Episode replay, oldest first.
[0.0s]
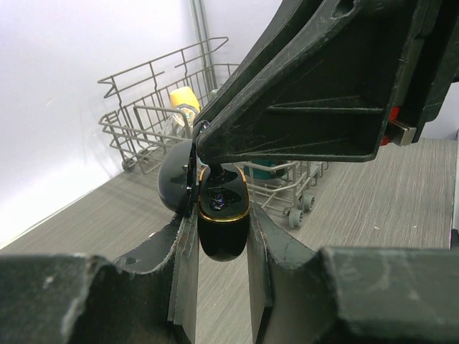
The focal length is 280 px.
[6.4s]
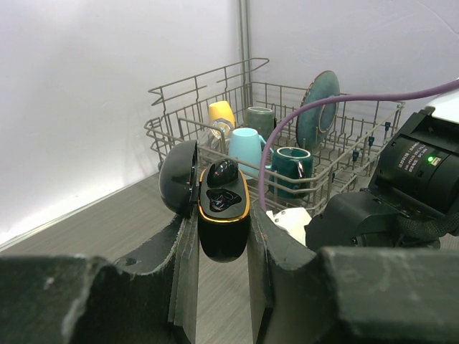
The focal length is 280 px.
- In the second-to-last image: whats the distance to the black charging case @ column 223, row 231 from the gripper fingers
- 3.6 centimetres
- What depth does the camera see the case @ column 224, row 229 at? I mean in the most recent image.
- 11.5 centimetres
